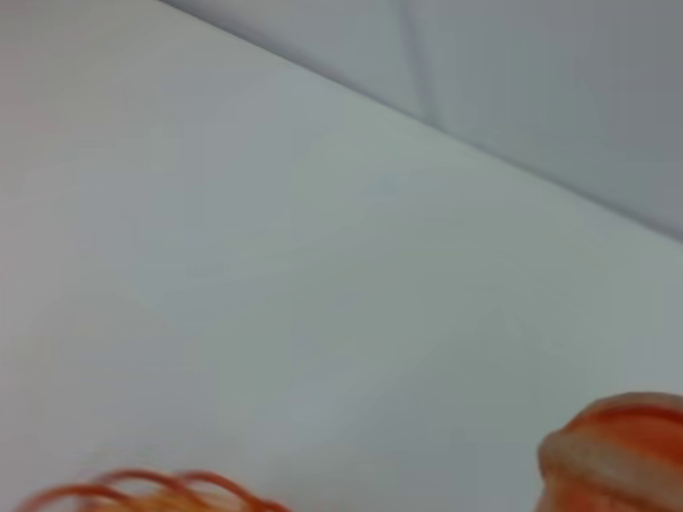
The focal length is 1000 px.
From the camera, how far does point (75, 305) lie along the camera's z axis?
481mm

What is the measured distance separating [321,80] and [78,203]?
142 millimetres

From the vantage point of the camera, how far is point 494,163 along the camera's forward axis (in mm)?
472

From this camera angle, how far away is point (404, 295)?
433 millimetres

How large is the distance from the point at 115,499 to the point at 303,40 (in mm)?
265

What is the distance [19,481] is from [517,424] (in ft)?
0.668

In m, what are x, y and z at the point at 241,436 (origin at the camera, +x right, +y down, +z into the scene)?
(-0.040, 0.073, 0.404)

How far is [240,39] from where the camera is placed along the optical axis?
0.594 metres

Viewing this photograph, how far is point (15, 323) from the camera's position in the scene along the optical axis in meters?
0.482

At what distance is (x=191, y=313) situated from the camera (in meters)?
0.458

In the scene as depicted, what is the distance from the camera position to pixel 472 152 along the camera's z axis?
481 millimetres

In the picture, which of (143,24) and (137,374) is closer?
(137,374)

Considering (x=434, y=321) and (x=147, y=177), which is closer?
(x=434, y=321)

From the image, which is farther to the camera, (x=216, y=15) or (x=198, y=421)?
(x=216, y=15)

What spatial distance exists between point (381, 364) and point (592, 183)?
4.75 inches

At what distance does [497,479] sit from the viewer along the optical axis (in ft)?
1.188

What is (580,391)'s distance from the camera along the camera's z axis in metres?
0.378

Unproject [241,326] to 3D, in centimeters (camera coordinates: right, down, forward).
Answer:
(-4.4, 3.1, 44.5)

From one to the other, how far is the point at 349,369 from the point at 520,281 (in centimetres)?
8.1

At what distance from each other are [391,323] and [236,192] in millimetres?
125

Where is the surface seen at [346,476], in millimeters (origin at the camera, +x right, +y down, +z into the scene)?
(2, 84, 379)
